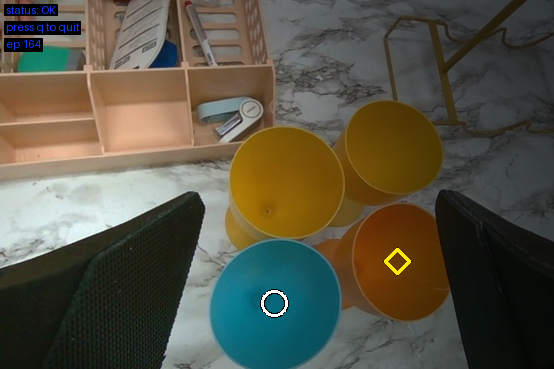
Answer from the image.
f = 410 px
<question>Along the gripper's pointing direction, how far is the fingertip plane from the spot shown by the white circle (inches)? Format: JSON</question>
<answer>{"value_in": 1.6}</answer>
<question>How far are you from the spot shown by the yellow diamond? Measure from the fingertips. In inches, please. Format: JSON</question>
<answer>{"value_in": 9.3}</answer>
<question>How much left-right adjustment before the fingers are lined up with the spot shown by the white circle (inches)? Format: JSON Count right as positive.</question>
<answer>{"right_in": -1.9}</answer>
